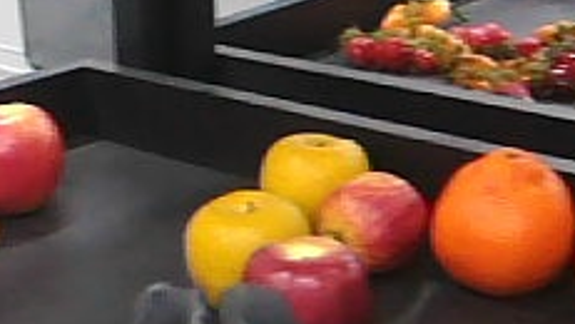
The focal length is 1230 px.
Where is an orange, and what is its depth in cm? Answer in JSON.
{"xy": [504, 223], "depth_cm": 77.4}
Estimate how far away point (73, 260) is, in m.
0.888
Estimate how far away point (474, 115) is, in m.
0.996
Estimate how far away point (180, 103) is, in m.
1.075
